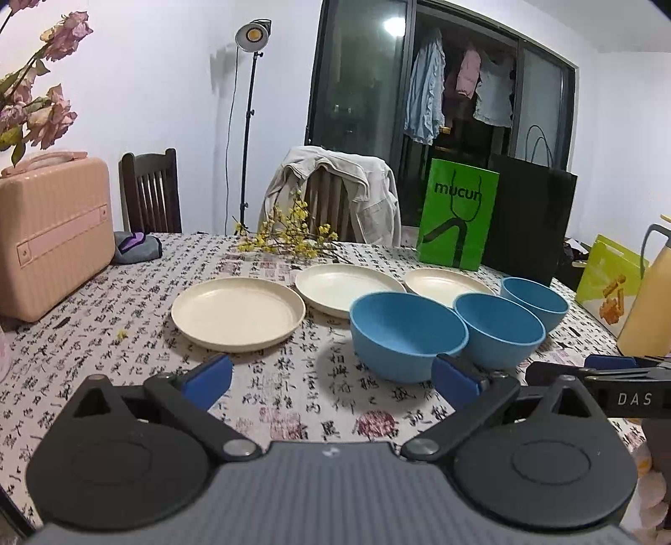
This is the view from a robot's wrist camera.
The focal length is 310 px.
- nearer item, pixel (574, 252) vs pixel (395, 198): pixel (395, 198)
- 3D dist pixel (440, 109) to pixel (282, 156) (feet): 5.4
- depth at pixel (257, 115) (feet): 5.6
